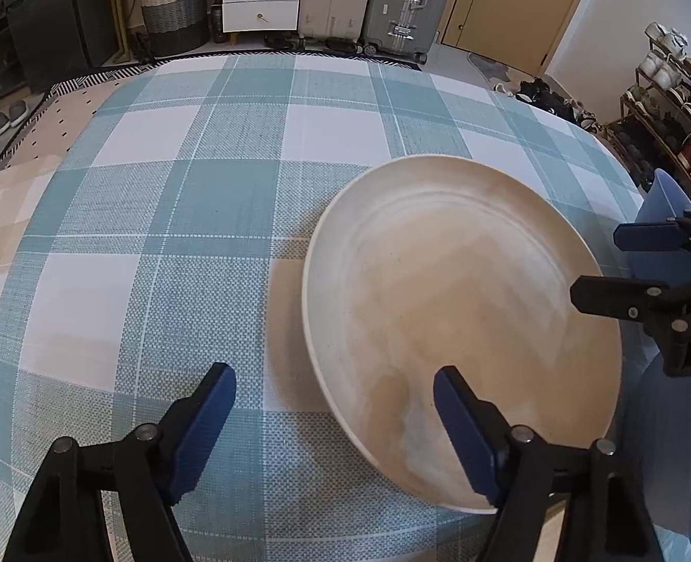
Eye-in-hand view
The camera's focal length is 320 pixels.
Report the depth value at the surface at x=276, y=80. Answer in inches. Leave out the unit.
10.9
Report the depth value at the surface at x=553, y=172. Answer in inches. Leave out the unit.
11.7
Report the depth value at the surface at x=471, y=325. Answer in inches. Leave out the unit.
7.1
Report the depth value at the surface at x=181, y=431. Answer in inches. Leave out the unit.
2.8
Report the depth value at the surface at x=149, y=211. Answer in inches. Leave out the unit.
7.2
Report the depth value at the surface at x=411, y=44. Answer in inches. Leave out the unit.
57.8
